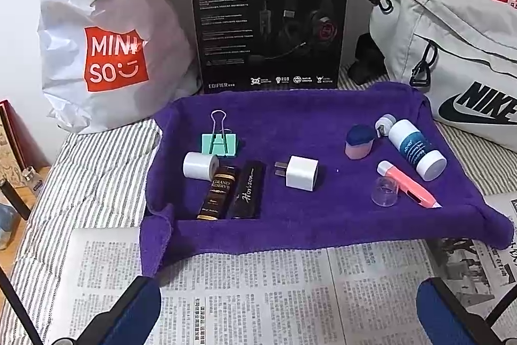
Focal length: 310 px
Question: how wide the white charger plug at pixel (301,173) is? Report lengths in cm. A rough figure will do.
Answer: 3

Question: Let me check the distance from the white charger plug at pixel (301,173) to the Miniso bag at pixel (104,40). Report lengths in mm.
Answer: 285

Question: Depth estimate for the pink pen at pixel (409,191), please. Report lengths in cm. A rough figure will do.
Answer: 32

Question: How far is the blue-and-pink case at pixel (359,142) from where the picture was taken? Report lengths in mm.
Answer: 339

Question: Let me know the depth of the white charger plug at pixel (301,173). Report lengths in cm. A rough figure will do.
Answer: 31

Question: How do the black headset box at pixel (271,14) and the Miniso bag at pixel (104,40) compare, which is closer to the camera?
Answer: Miniso bag

